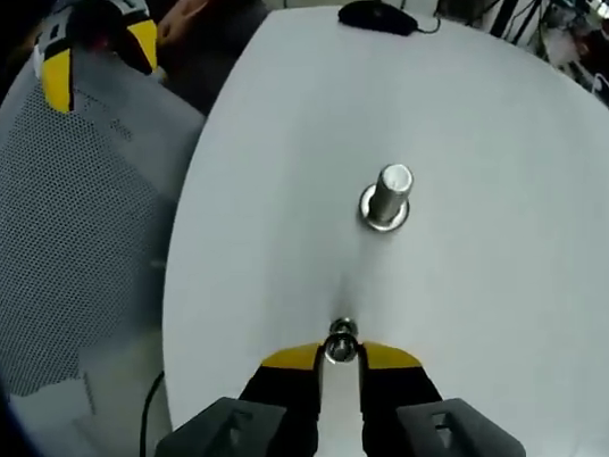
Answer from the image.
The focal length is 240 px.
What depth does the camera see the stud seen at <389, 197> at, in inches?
4.9 in

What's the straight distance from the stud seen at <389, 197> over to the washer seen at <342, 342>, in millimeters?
82 mm

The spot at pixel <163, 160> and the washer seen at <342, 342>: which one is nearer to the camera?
The washer seen at <342, 342>

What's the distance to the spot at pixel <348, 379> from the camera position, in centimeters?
15.5 cm

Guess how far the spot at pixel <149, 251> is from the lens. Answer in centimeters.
21.4 cm

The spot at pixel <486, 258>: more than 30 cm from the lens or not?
No

